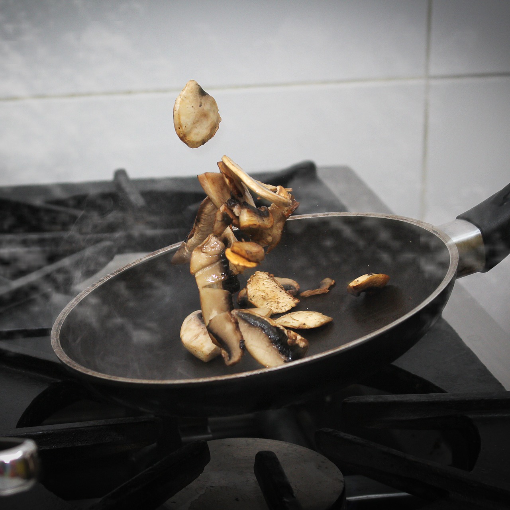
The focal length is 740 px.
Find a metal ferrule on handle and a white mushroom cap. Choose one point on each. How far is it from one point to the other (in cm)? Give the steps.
Metal ferrule on handle: at (466, 246), depth ≈ 47.8 cm
White mushroom cap: at (195, 115), depth ≈ 44.1 cm
Offset in the image plane ≈ 19.0 cm
Depth offset = 47.8 − 44.1 = 3.7 cm
Distance = √(offset in the image plane² + depth offset²) = √(19.0² + 3.7²) = 19.4 cm
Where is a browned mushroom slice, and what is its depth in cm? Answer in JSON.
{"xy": [269, 340], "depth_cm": 41.4}
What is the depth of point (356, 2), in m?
0.644
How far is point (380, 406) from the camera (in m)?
0.425
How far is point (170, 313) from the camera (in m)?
0.536
